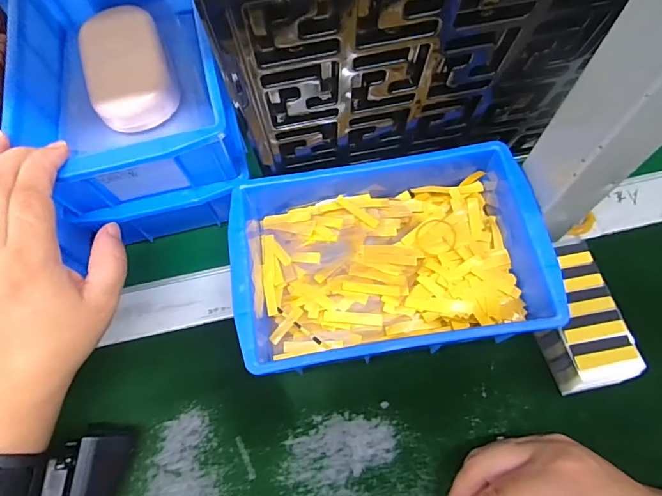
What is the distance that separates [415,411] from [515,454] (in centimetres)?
7.1

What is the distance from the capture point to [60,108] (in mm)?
314

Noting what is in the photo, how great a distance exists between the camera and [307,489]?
0.280 metres

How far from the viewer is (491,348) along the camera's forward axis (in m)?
0.311

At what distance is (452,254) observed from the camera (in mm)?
306

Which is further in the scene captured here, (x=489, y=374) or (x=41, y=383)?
(x=489, y=374)

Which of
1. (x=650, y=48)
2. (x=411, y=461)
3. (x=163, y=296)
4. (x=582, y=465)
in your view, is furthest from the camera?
(x=163, y=296)

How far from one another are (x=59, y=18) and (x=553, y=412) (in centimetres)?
47.9

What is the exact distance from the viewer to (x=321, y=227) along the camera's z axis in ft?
1.039

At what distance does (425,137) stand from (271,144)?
0.361 feet

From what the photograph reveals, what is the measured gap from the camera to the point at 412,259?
307mm

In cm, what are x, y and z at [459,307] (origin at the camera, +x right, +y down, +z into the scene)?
(8.6, 4.0, 28.8)

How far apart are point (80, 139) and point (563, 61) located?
32.4 cm

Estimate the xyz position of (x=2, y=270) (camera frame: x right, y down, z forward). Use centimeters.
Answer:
(-16.7, 1.1, 21.9)

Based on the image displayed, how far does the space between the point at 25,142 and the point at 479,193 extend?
1.016 ft

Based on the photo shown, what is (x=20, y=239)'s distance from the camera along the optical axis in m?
0.221

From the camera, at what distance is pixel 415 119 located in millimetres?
274

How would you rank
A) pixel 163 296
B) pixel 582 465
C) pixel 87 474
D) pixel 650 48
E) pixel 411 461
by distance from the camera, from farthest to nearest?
pixel 163 296
pixel 411 461
pixel 87 474
pixel 582 465
pixel 650 48

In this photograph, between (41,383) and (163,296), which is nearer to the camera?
(41,383)

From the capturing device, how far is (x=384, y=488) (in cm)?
27.8

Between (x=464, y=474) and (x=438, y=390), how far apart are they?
0.191 ft

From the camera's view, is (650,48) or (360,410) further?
(360,410)

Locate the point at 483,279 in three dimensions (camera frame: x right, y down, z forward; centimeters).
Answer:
(10.4, 2.2, 29.3)
